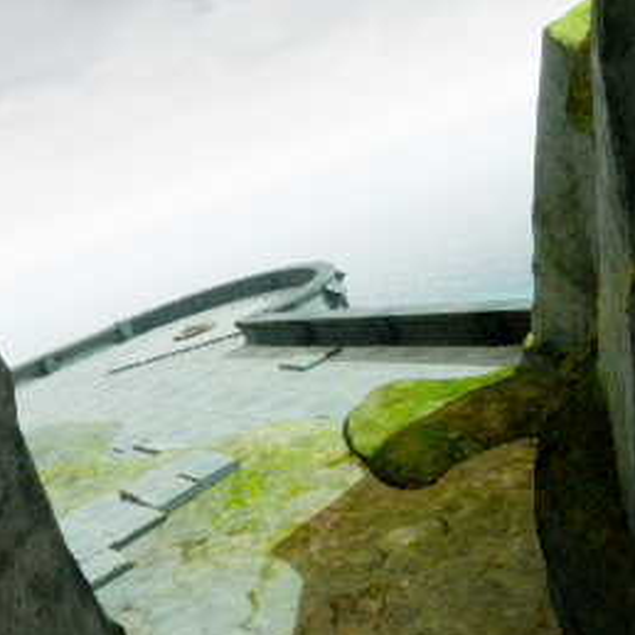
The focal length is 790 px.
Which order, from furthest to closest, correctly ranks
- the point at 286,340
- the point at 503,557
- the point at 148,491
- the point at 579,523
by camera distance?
the point at 286,340, the point at 148,491, the point at 503,557, the point at 579,523

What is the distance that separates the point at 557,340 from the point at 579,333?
0.63 meters

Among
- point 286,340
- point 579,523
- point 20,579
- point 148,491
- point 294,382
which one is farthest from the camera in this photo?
point 286,340

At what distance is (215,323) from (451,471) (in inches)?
842

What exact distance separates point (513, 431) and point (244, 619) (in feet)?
15.1

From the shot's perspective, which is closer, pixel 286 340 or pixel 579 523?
pixel 579 523

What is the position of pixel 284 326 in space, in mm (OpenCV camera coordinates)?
(-975, 239, 23978)

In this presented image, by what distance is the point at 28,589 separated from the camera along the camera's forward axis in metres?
2.32

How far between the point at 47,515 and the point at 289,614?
683cm

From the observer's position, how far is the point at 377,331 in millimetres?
20325

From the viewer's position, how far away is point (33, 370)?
33799mm

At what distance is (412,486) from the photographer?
10667 millimetres

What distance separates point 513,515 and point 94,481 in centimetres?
946

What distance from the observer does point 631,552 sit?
5.99m

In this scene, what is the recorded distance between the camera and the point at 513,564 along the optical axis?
8217 mm

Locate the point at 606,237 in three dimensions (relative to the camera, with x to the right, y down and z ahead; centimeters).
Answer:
(248, -69, 666)

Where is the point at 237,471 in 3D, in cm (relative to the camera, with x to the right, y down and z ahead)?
(-134, 261, 1354)

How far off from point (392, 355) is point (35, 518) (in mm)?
17235

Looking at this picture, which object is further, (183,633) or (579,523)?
(183,633)

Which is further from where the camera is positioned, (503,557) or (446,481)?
(446,481)

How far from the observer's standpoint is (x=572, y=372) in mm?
7913

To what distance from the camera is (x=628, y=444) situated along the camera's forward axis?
5889 millimetres

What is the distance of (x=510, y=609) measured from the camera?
7.54 metres
